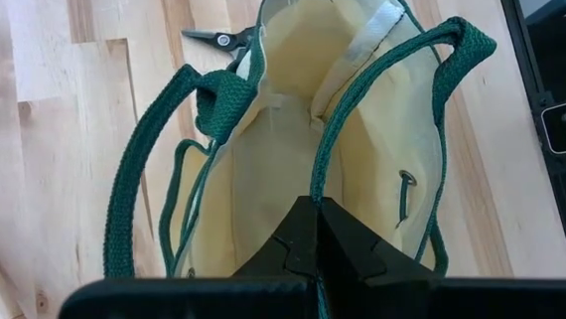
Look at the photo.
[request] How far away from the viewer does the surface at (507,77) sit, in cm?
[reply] 31.1 cm
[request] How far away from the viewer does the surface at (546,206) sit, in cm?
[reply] 29.8 cm
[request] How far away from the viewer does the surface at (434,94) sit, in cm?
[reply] 12.3 cm
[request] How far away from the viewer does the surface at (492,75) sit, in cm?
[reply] 30.9 cm
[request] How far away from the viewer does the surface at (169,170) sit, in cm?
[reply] 26.1 cm
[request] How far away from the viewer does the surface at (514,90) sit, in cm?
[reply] 31.0 cm
